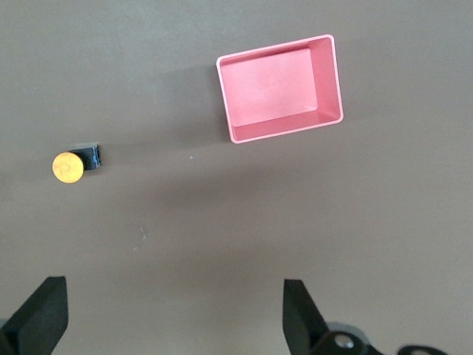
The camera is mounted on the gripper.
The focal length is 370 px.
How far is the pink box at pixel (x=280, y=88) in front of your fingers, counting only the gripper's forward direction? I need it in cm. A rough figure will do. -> 37 centimeters
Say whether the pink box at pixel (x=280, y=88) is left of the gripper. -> No
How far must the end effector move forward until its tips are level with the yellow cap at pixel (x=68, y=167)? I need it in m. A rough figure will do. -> 0.30 meters
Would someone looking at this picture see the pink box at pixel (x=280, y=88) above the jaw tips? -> Yes
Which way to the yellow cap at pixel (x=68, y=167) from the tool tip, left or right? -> Left
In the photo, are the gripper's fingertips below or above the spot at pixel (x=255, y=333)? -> Above
